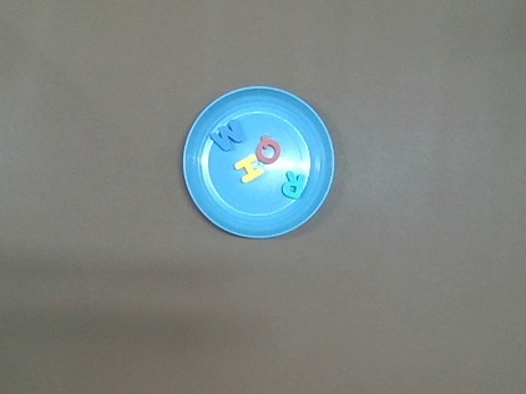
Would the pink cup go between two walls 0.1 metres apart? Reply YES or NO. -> no pink cup visible
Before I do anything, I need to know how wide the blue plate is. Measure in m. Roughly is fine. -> 0.20 metres
